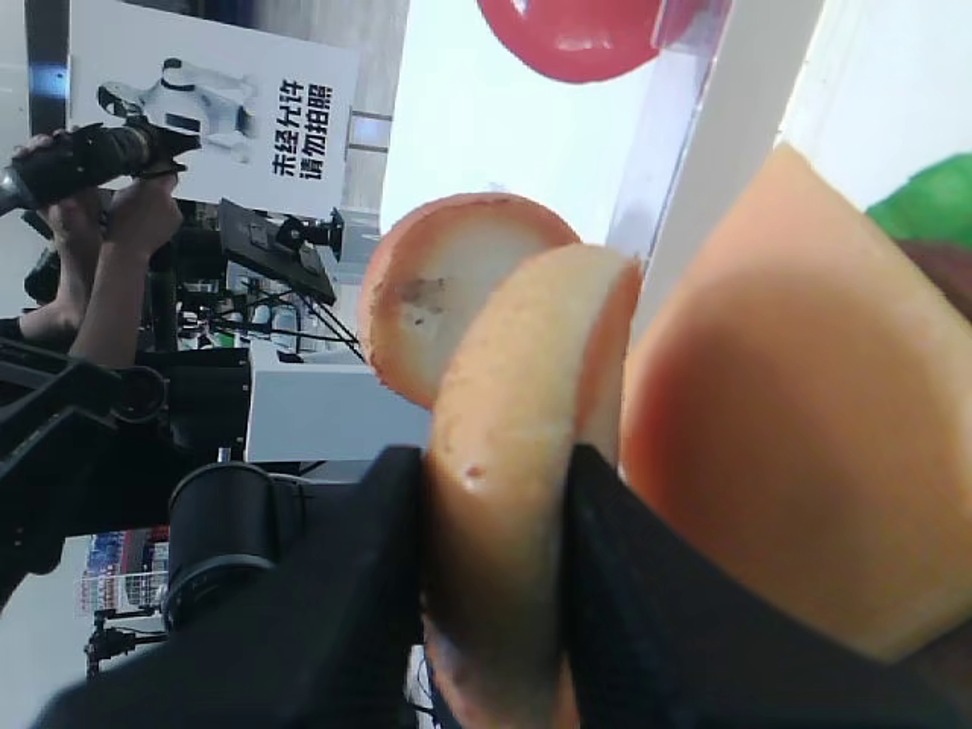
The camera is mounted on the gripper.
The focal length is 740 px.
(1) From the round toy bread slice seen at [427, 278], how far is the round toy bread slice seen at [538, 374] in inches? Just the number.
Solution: 7.1
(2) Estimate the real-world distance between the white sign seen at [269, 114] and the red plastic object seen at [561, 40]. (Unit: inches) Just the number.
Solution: 116.4
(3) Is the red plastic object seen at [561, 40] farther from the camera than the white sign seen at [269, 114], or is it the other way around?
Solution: white sign
